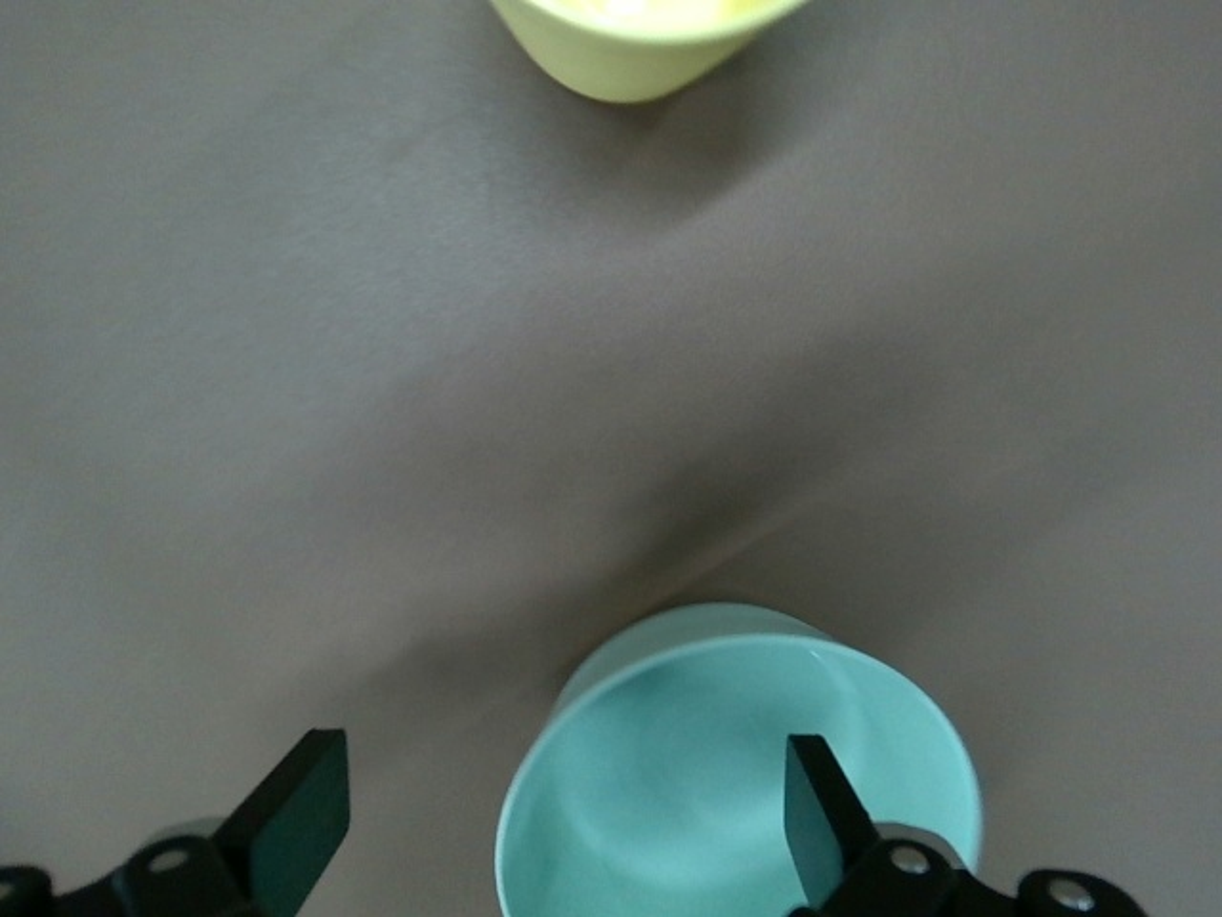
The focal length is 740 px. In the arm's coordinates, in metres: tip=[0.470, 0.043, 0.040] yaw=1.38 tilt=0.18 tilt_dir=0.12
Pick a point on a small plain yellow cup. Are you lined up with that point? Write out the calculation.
Small plain yellow cup: at (613, 48)
Going straight down, the gripper lands at: (570, 692)
Error right in the image ≈ 0.012 m
Error up in the image ≈ 0.136 m
Image right, in the arm's axes = (cos(yaw), sin(yaw)) = (cos(1.38), sin(1.38)) = (0.190, 0.982)
Image up, in the arm's axes = (-sin(yaw), cos(yaw)) = (-0.982, 0.190)
Move = error right × image right + error up × image up = 0.012 × (0.190, 0.982) + 0.136 × (-0.982, 0.190) = (-0.131, 0.038) m
Goal = tip + move = (0.470, 0.043) + (-0.131, 0.038) = (0.339, 0.081) m
Distance to move = √((-0.131)² + 0.038²) = 0.136 m
Lined up (within 0.02 m)? 0.136 ≥ 0.02, so no
